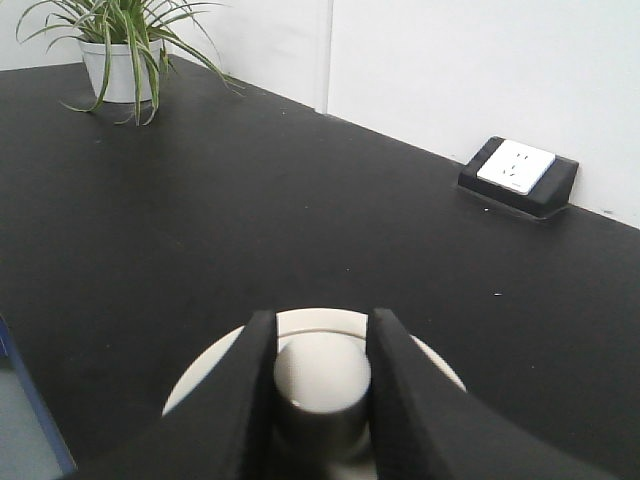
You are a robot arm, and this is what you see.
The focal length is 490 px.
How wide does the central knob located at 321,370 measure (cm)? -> 1.9 cm.
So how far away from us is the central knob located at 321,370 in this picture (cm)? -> 11.0 cm.
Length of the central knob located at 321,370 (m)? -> 0.028 m.
